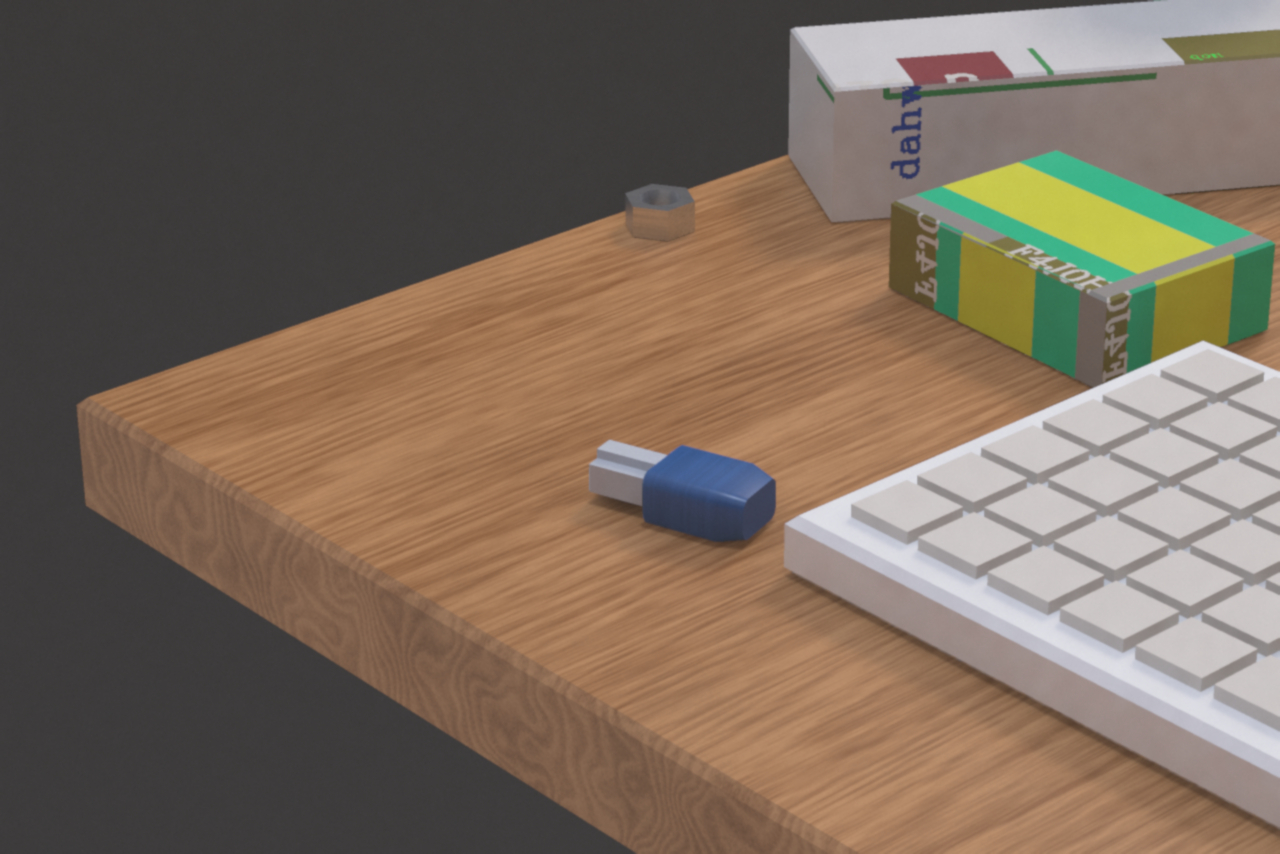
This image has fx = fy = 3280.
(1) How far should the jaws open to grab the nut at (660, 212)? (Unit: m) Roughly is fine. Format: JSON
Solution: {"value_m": 0.02}
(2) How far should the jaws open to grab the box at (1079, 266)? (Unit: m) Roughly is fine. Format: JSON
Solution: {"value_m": 0.09}
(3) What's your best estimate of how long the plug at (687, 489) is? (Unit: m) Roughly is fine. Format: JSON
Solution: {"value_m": 0.04}
